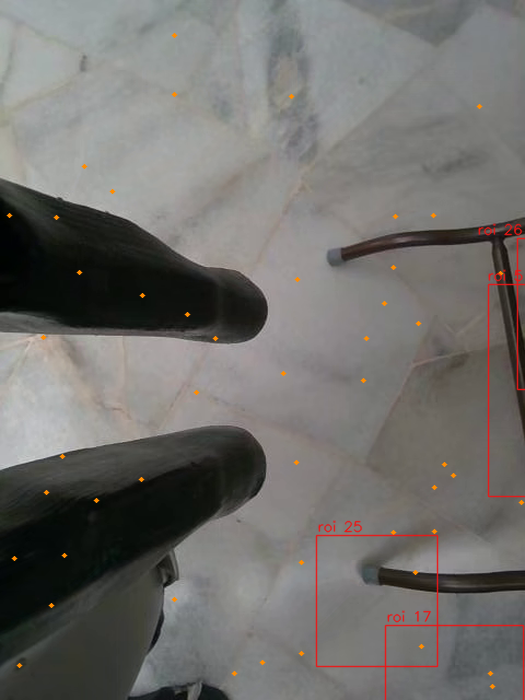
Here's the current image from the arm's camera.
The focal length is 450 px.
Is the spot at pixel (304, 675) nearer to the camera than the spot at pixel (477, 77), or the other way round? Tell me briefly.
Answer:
The spot at pixel (304, 675), by the look of it.
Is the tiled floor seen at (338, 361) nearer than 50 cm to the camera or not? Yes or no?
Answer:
No.
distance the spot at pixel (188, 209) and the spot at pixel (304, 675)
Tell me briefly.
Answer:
Roughly 68.4 cm in a straight line.
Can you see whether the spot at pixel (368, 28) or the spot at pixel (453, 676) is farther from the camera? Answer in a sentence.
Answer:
The spot at pixel (368, 28) lies farther out.
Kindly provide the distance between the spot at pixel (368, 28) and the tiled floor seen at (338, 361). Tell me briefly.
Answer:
Roughly 59.6 cm.
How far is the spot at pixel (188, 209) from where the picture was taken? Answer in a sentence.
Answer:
The spot at pixel (188, 209) sits about 71.6 cm away.
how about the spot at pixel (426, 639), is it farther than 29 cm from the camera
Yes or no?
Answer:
Yes.
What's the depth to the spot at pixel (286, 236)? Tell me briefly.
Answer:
Close to 70.9 cm.
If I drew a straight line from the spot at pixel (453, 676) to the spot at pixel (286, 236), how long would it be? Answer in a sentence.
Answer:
It's about 65.8 cm.
